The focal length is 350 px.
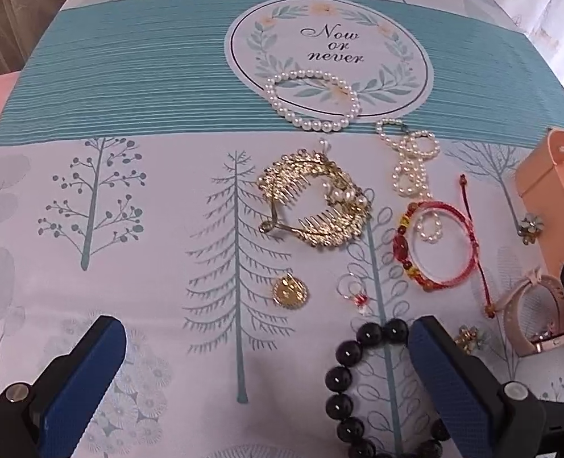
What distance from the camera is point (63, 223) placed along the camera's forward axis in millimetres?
210

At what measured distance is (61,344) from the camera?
17.7cm

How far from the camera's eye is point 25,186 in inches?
8.61

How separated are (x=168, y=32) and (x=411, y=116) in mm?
249

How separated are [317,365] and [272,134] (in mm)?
161

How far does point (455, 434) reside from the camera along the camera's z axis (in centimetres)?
7.5

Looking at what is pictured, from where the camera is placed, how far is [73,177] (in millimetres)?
225

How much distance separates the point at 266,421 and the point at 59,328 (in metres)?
0.138

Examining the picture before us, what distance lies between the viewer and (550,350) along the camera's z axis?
0.193 metres

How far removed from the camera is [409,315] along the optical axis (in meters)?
0.201

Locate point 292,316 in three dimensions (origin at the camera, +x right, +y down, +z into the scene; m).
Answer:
(0.006, 0.051, 0.197)

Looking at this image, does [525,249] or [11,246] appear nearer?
[11,246]

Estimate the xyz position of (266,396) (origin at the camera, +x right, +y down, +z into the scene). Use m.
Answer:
(-0.008, 0.093, 0.178)

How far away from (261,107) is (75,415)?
243mm

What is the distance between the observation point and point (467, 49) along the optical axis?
0.328 metres

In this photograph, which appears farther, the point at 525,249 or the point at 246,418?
the point at 525,249

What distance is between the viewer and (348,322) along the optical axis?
0.198m

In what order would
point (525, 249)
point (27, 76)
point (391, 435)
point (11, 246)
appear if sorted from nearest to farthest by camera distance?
point (391, 435) < point (11, 246) < point (525, 249) < point (27, 76)

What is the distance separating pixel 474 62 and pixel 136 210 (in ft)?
1.224

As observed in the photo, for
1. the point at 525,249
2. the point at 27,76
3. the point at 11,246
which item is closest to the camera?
the point at 11,246

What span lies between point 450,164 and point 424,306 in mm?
119

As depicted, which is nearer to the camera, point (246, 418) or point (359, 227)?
point (246, 418)

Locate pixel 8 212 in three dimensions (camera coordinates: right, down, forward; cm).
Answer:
(-21.0, -1.0, 20.8)
